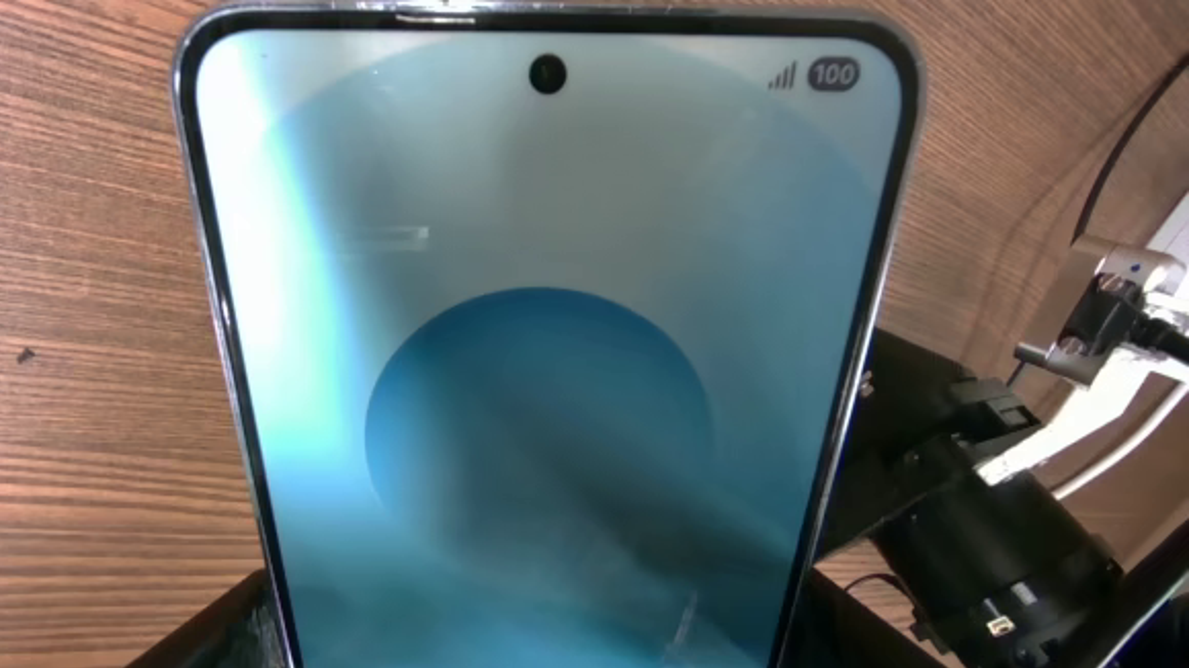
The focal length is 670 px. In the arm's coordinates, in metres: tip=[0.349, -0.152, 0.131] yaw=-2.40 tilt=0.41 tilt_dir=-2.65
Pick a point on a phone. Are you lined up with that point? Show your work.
Phone: pixel (544, 207)
Where the gripper would land: (528, 604)
Gap right in the picture ~ 0.002 m
Gap up in the picture ~ 0.058 m
Picture right, in the arm's axes = (cos(yaw), sin(yaw)) = (cos(-2.40), sin(-2.40)) = (-0.737, -0.675)
Picture up, in the arm's axes = (-sin(yaw), cos(yaw)) = (0.675, -0.737)
Move = gap right * picture right + gap up * picture up = 0.002 * (-0.737, -0.675) + 0.058 * (0.675, -0.737) = (0.038, -0.044) m
New position = tip + move = (0.349, -0.152) + (0.038, -0.044) = (0.387, -0.196) m
Length of the move = sqrt(0.038**2 + (-0.044)**2) = 0.058 m
Lined up (within 0.02 m)? 0.058 >= 0.02, so no
